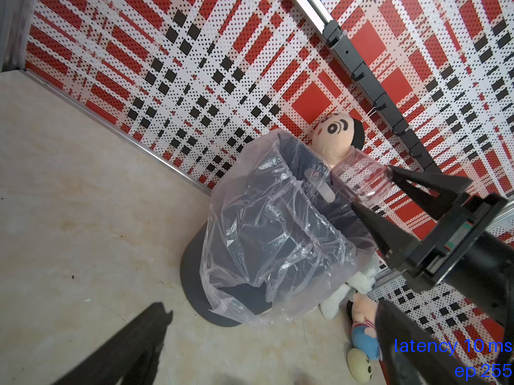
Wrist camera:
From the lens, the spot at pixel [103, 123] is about 526 mm away.
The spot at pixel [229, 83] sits 496 mm from the camera.
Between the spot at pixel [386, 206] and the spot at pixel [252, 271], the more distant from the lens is the spot at pixel [386, 206].
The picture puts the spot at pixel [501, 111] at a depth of 490 mm.
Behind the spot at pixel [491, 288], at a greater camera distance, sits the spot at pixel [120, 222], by 231 mm.
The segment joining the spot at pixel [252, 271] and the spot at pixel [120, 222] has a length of 274 mm.
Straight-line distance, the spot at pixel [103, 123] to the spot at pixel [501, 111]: 955 mm.
